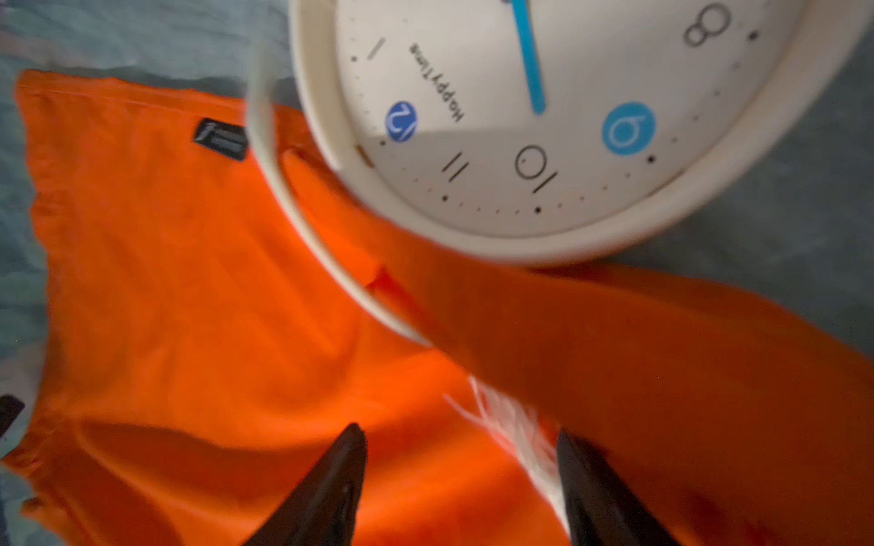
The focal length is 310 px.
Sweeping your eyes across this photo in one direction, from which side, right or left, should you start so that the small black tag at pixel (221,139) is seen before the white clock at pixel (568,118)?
left
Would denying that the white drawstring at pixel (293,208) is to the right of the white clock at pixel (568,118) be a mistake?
no
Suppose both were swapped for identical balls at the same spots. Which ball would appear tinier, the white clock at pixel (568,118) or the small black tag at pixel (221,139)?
the small black tag
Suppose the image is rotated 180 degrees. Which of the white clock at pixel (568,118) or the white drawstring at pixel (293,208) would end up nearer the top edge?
the white drawstring
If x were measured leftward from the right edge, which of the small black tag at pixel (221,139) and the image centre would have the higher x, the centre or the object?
the object
